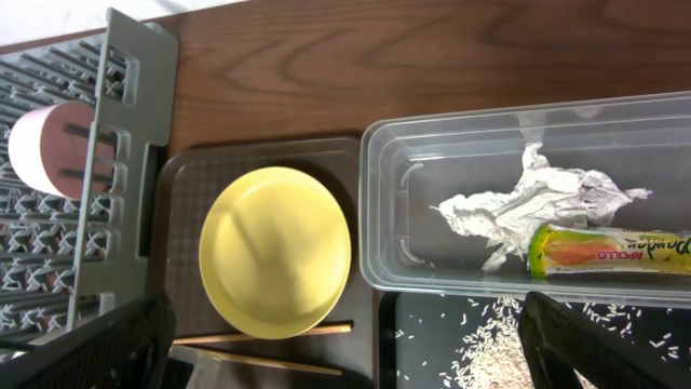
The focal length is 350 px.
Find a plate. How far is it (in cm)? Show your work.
Location: (274, 242)
Edges: (275, 168), (275, 338)
Size in pixels = 338 − 168 = 170 px
Physical size ≈ 18.7 cm
Depth = focal length × physical size ÷ size in pixels = 350 × 18.7 ÷ 170 = 38.5 cm
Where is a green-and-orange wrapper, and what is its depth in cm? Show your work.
Location: (569, 250)
Edges: (609, 228), (609, 270)
Size in pixels = 270 − 228 = 42 px
Physical size ≈ 3.4 cm
Depth = focal length × physical size ÷ size in pixels = 350 × 3.4 ÷ 42 = 28.3 cm
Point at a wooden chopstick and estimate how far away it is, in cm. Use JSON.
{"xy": [337, 329], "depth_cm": 36.5}
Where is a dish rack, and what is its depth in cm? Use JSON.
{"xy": [66, 233], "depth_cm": 48.4}
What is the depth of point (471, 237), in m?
0.338
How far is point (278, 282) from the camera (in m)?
0.396
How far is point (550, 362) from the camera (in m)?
0.083
